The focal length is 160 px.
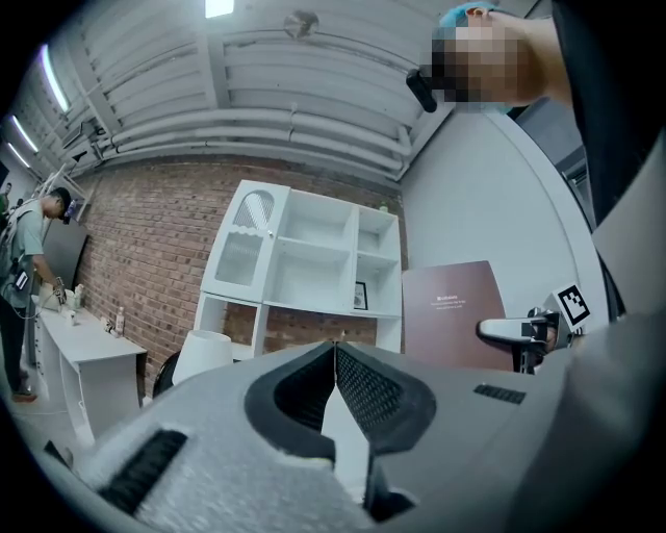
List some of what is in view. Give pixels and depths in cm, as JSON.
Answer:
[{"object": "shelf", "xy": [312, 261], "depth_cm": 98.3}, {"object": "book", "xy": [454, 313], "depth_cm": 19.5}]

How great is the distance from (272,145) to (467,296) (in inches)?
61.73

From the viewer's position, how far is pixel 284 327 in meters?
0.900

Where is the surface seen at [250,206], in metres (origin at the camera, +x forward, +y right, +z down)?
(0.741, -0.428, -0.308)

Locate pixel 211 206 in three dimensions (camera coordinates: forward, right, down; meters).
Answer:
(0.992, -0.923, -0.452)

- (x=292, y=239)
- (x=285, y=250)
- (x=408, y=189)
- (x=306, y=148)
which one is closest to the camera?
(x=292, y=239)

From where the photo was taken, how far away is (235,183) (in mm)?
1089

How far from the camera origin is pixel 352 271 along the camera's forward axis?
0.760 metres

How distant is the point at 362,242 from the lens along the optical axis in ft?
3.626

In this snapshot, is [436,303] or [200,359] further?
[200,359]

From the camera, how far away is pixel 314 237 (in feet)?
3.402

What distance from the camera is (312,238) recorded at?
1.032m

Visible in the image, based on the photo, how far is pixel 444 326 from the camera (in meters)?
0.194

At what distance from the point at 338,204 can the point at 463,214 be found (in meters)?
0.781

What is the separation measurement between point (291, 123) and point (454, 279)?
135.0cm

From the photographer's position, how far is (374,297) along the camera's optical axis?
3.218 feet

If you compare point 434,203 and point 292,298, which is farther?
point 434,203

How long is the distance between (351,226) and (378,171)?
792 mm
